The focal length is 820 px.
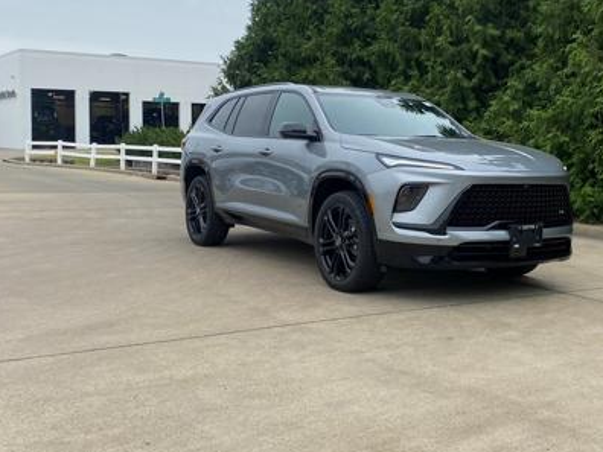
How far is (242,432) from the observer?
392 cm

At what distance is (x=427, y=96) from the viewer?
14866mm

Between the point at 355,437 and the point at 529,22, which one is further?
the point at 529,22

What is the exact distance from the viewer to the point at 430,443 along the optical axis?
3.74 m

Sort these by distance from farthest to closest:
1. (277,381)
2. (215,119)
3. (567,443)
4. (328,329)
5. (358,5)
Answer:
(358,5) → (215,119) → (328,329) → (277,381) → (567,443)

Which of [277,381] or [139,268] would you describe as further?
[139,268]

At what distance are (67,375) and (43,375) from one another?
0.14m

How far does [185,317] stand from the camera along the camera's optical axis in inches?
246

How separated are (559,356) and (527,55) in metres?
10.1

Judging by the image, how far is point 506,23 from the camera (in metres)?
14.1

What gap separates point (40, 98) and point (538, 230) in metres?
51.5

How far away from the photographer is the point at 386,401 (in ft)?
14.1

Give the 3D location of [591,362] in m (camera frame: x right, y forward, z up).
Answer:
(1.77, 4.93, -0.84)

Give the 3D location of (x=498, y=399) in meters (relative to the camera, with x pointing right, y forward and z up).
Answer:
(1.04, 4.30, -0.91)

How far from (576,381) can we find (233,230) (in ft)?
24.1

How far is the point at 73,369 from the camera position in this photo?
4.97 meters

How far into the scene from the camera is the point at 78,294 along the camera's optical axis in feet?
23.5

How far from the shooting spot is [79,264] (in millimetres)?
8747

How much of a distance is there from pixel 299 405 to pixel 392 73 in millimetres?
12851

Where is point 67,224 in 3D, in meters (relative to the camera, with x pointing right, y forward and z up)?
(-3.40, 12.35, 0.03)

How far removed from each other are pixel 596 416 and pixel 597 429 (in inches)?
7.4

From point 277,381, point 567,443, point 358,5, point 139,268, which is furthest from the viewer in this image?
point 358,5

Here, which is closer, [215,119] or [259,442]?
[259,442]
